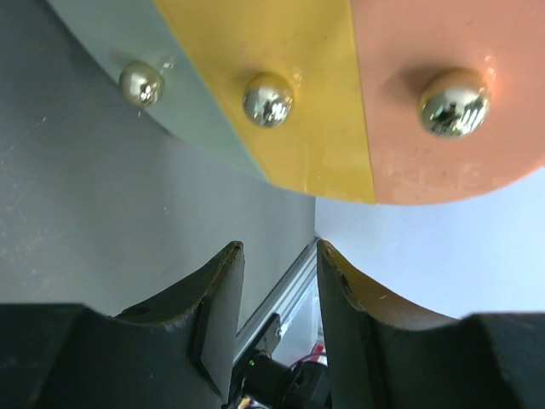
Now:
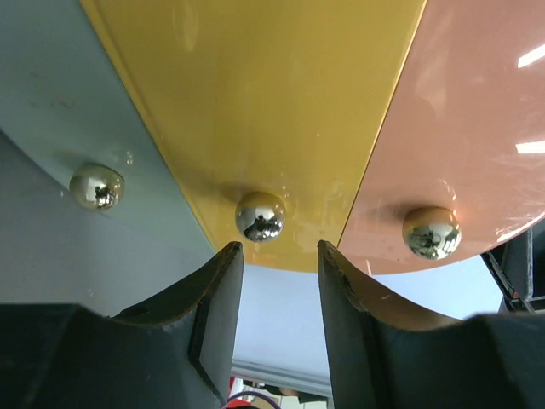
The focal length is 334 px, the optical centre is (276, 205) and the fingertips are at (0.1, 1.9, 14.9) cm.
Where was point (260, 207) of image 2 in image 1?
[263, 87]
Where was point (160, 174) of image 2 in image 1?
[187, 71]
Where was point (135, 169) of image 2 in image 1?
[174, 72]
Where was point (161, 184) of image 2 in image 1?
[192, 84]
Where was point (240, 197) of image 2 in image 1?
[248, 81]
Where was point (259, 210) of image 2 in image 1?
[262, 91]
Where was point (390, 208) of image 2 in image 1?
[403, 79]
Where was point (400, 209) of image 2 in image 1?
[415, 79]
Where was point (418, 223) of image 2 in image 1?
[432, 92]
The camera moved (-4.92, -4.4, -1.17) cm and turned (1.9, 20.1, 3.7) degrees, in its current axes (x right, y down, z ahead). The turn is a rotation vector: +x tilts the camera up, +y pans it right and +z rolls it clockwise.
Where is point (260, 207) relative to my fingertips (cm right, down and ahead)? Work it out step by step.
Match in image 1: (263, 87)
Lens distortion: small
Corrected for the turn = (263, 87) rotated by (-1.9, -20.1, -3.7) degrees = (132, 95)
Disparity in x = 132 − 260 = -128 px
Pixels from centre = 132 − 276 = -144 px
Depth = (focal length × move right − pixels from centre × move ahead) ÷ disparity = (334 × (-4.92) − (-144) × (-1.17)) ÷ (-128) = (-1643.28 − 168.48) ÷ (-128) = -1811.76 ÷ (-128) = 14.2 cm
Right of the camera = (x − centre x) × depth ÷ focal length = (260 − 276) × 14.2 ÷ 334 = -0.7 cm
Down from the camera = (y − centre y) × depth ÷ focal length = (207 − 205) × 14.2 ÷ 334 = 0.1 cm
From the fingertips = (right, down, depth) − fingertips = (-0.7, 0.1, 14.2) − (0.1, 1.9, 14.9) = (-0.8, -1.8, -0.7) cm
Between the fingers? no
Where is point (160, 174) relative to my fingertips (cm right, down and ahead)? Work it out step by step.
Match in image 1: (187, 71)
Lens distortion: small
Corrected for the turn = (187, 71) rotated by (-1.9, -20.1, -3.7) degrees = (34, 72)
Disparity in x = 34 − 160 = -126 px
Pixels from centre = 34 − 276 = -242 px
Depth = (focal length × move right − pixels from centre × move ahead) ÷ disparity = (334 × (-4.92) − (-242) × (-1.17)) ÷ (-126) = (-1643.28 − 283.14) ÷ (-126) = -1926.42 ÷ (-126) = 15.3 cm
Right of the camera = (x − centre x) × depth ÷ focal length = (160 − 276) × 15.3 ÷ 334 = -5.3 cm
Down from the camera = (y − centre y) × depth ÷ focal length = (174 − 205) × 15.3 ÷ 334 = -1.4 cm
From the fingertips = (right, down, depth) − fingertips = (-5.3, -1.4, 15.3) − (0.1, 1.9, 14.9) = (-5.4, -3.3, 0.4) cm
Between the fingers? no
